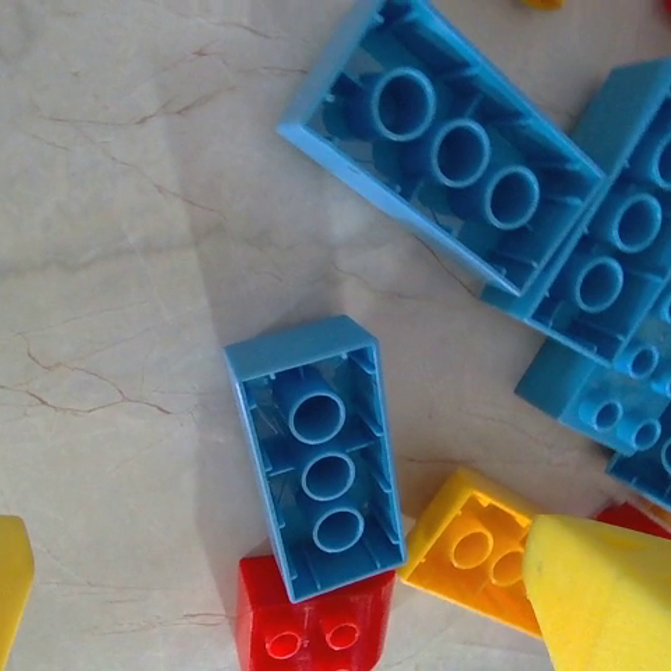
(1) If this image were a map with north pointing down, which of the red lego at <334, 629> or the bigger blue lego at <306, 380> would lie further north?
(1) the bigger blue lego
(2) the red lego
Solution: (2) the red lego
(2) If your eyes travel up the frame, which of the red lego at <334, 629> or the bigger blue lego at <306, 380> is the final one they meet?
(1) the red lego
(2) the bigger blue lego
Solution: (2) the bigger blue lego
